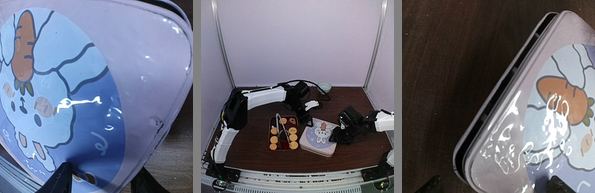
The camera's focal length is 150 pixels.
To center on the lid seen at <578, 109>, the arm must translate right.
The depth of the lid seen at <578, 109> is 9.9 centimeters.
